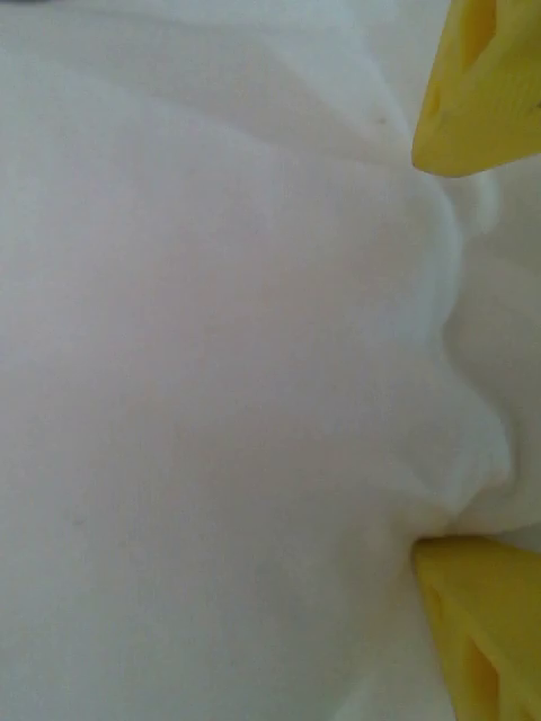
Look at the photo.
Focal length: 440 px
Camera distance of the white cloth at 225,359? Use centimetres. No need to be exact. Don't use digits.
Eleven centimetres
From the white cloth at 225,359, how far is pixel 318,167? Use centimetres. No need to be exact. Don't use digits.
Six centimetres
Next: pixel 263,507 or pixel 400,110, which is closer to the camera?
Pixel 263,507
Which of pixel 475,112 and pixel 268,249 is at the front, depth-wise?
Pixel 475,112
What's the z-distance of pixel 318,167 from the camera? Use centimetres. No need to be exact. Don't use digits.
Twelve centimetres
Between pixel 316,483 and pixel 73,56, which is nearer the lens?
Pixel 316,483
